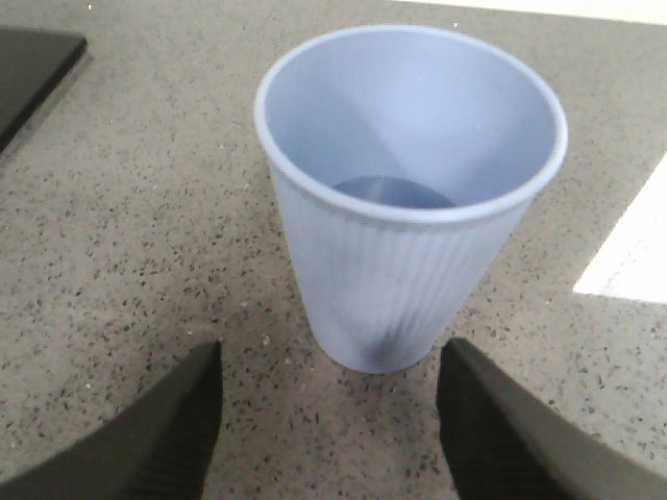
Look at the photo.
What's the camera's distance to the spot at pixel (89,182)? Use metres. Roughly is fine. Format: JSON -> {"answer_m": 0.27}
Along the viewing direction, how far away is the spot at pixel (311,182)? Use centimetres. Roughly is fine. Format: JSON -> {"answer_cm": 12}
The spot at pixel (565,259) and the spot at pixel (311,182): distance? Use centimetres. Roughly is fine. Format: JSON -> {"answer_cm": 17}
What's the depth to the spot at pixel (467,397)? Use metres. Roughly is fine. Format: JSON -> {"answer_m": 0.09}
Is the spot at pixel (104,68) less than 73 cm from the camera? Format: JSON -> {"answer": true}
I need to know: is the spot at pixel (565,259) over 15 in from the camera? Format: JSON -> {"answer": false}
